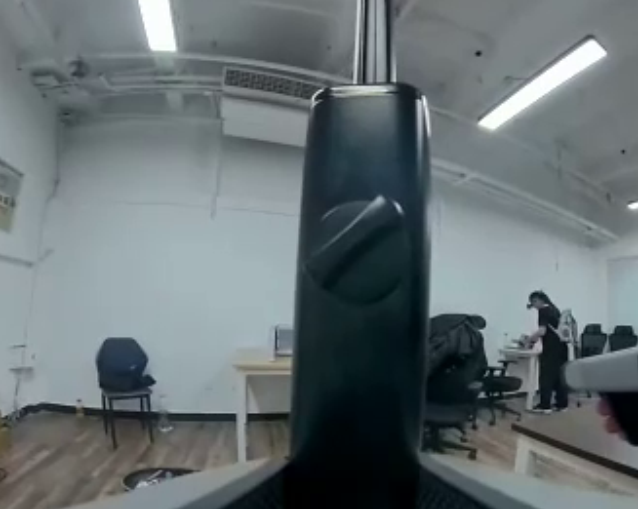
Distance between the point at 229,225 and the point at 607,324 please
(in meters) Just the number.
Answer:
6.73
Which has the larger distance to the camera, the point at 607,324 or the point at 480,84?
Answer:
point at 607,324
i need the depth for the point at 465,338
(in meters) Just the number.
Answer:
2.09
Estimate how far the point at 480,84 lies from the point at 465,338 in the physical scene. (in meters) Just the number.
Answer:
2.90
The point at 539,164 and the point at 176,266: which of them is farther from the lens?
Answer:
point at 539,164
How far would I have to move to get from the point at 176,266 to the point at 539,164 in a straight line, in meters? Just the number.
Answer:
5.38
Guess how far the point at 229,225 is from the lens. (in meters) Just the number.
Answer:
3.10
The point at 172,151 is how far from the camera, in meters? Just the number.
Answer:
3.11
